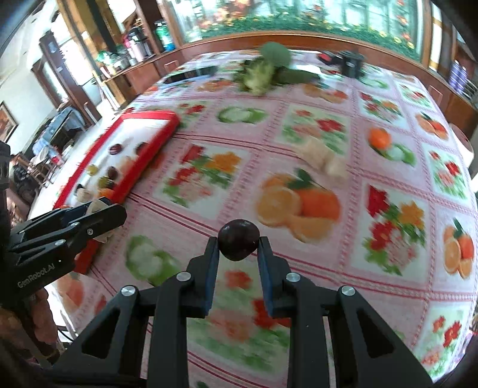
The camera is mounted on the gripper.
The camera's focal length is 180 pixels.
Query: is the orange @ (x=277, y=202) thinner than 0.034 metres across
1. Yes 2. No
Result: 2. No
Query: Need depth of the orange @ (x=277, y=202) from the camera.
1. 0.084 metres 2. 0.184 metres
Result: 2. 0.184 metres
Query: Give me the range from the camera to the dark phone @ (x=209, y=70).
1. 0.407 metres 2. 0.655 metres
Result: 1. 0.407 metres
